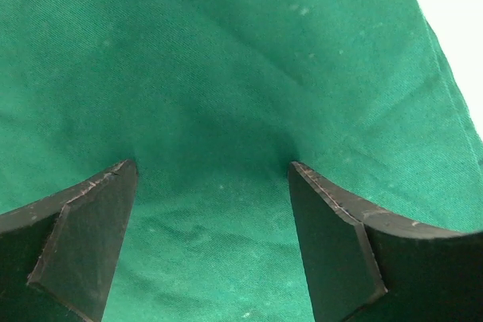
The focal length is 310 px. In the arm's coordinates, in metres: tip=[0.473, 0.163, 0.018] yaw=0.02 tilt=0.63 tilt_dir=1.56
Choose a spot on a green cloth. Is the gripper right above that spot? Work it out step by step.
Green cloth: at (214, 62)
Going straight down, the gripper lands at: (210, 167)
Error right in the image ~ 0.003 m
Error up in the image ~ 0.049 m
Image right, in the arm's axes = (cos(yaw), sin(yaw)) = (cos(0.02), sin(0.02)) = (1.000, 0.020)
Image up, in the arm's axes = (-sin(yaw), cos(yaw)) = (-0.020, 1.000)
Move = error right * image right + error up * image up = 0.003 * (1.000, 0.020) + 0.049 * (-0.020, 1.000) = (0.002, 0.049) m
Goal = tip + move = (0.473, 0.163) + (0.002, 0.049) = (0.475, 0.212) m
Length of the move = sqrt(0.002**2 + 0.049**2) = 0.049 m
Lined up (within 0.02 m)? 0.049 >= 0.02, so no
